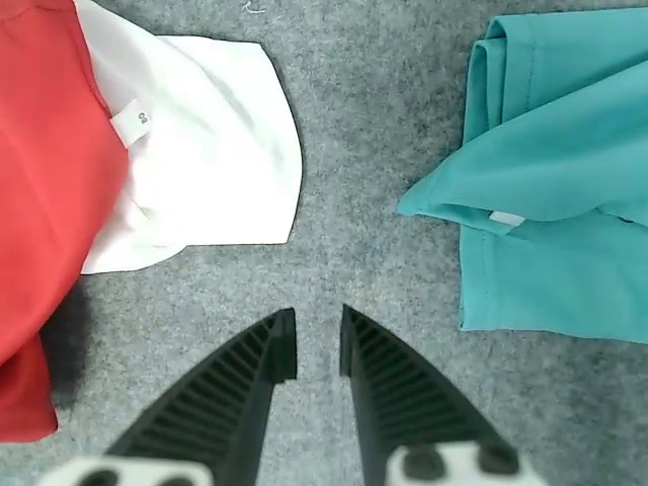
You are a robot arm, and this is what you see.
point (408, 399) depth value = 93 mm
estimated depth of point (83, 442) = 256 mm
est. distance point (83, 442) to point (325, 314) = 156 mm
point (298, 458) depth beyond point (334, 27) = 35 mm
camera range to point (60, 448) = 258 mm
